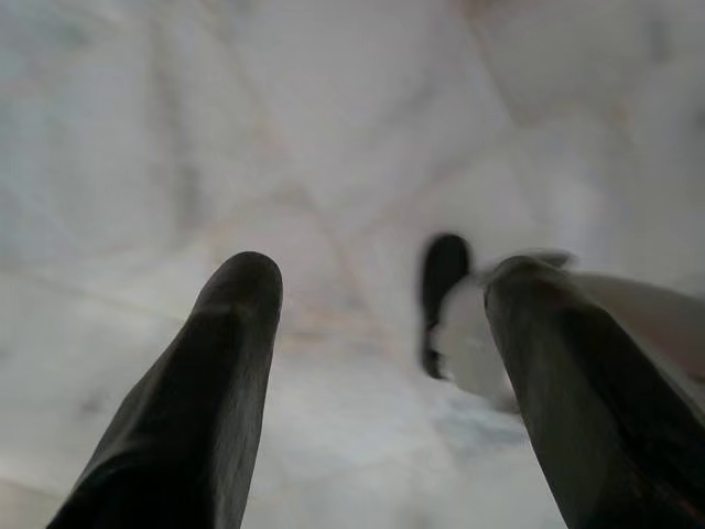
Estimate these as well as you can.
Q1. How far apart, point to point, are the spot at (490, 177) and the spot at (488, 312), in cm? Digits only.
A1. 53.3

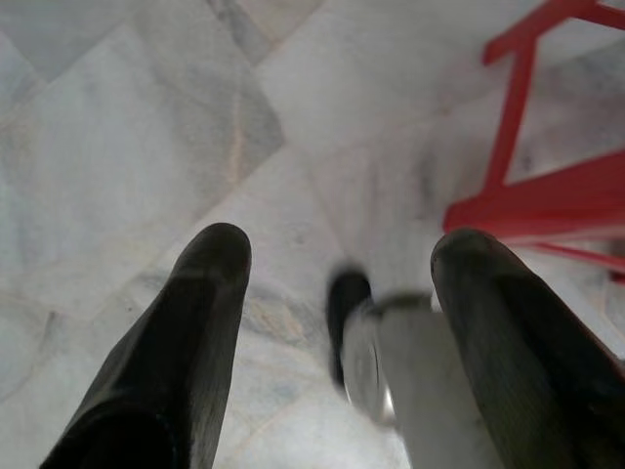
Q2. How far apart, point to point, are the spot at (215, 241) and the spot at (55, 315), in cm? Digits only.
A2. 70.5

